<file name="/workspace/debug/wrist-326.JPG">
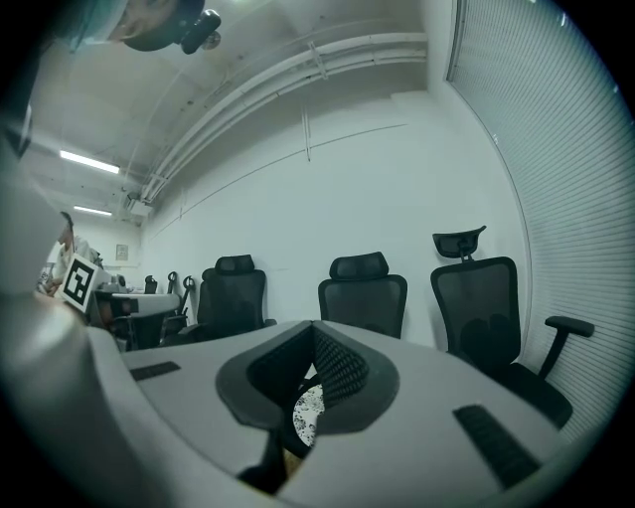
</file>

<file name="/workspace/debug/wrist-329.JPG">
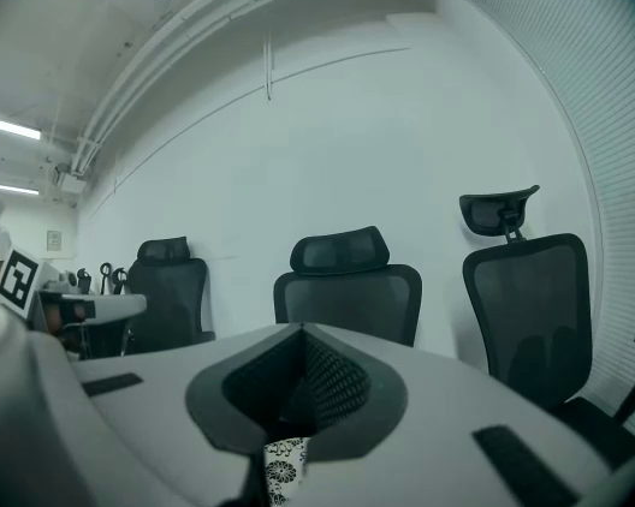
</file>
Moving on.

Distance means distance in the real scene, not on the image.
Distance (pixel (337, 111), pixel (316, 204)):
50 cm
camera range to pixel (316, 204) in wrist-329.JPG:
79 cm
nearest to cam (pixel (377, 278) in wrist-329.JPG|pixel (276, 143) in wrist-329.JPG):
pixel (377, 278) in wrist-329.JPG
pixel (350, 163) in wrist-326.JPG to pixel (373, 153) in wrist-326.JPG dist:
20 cm
